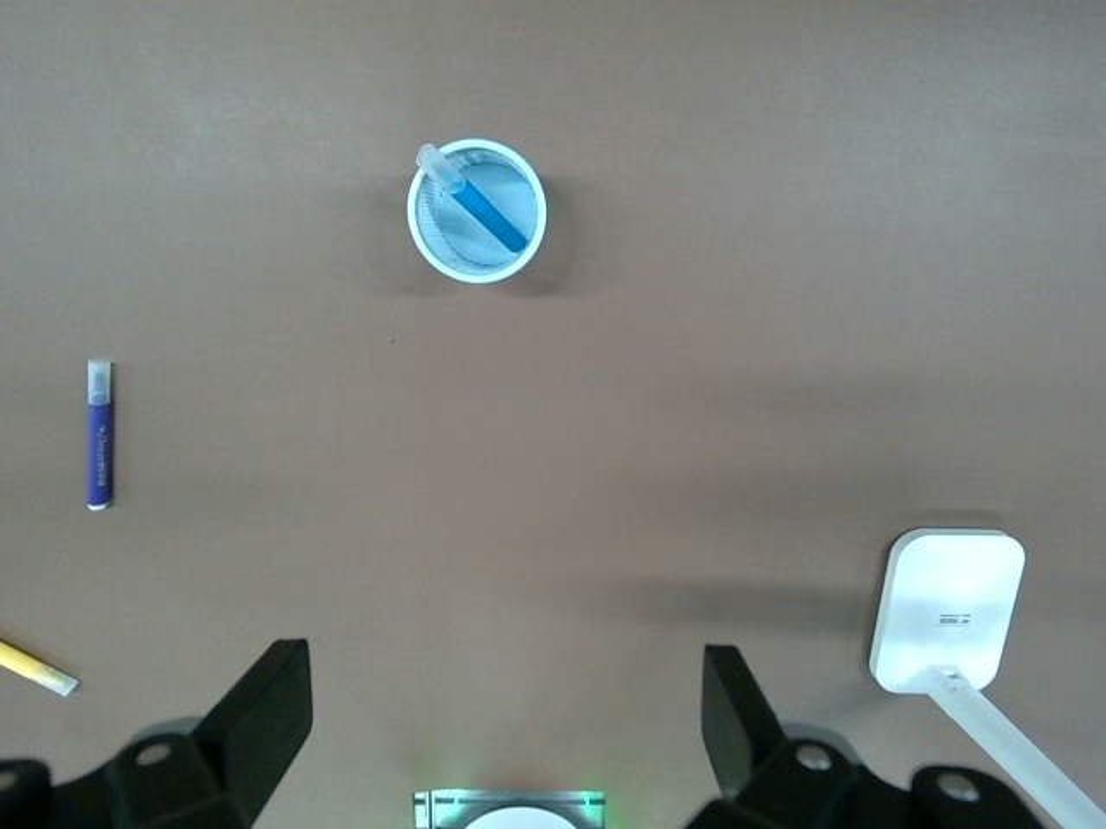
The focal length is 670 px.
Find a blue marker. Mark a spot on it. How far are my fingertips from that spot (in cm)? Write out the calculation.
Where the fingertips would meet: at (513, 660), depth ≈ 16.4 cm
Blue marker: at (97, 367), depth ≈ 54.5 cm
Ahead = object depth - fingertip depth = 54.5 - 16.4 = 38.1 cm
Right of the fingertips ≈ -36.7 cm
Down from the fingertips ≈ -10.1 cm
Straight-line distance = sqrt(ahead^2 + right^2 + down^2) = sqrt(38.1^2 + (-36.7)^2 + (-10.1)^2) = 53.9 cm
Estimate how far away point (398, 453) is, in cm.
57.6
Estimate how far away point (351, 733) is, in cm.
65.1
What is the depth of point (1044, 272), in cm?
54.5
